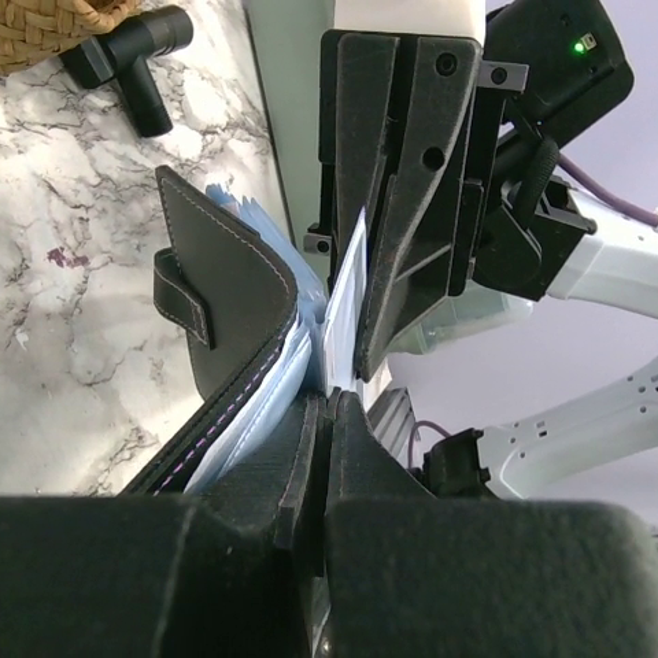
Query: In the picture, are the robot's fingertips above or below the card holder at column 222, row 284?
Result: below
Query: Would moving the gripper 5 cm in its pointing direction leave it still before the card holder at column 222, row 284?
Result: no
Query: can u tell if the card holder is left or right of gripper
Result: left
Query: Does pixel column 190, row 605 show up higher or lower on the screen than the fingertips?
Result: lower
